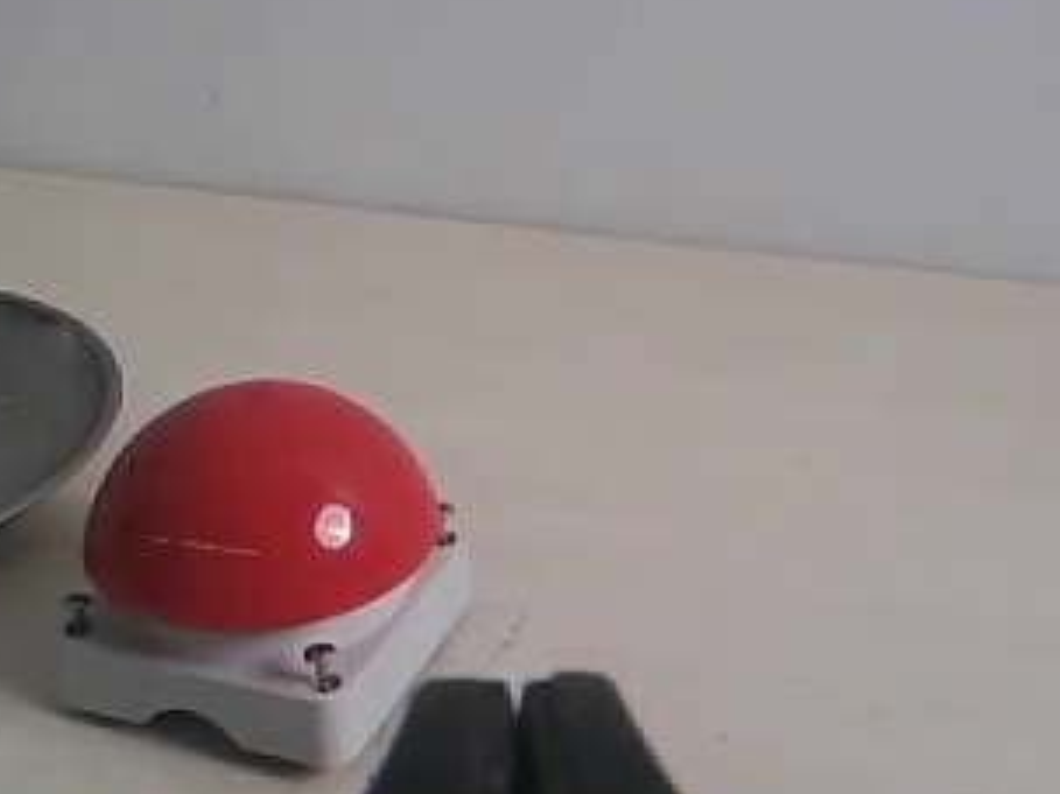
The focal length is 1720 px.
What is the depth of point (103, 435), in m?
0.562
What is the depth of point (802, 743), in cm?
43.5
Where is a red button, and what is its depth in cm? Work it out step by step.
Position in the image: (267, 505)
Opposite edges: (96, 505), (439, 505)
Size in pixels = 439 - 96 = 343 px
True size: about 8.8 cm
Depth = focal length * true size / size in pixels = 1720 * 8.8 / 343 = 44.1 cm
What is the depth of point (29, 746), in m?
0.440
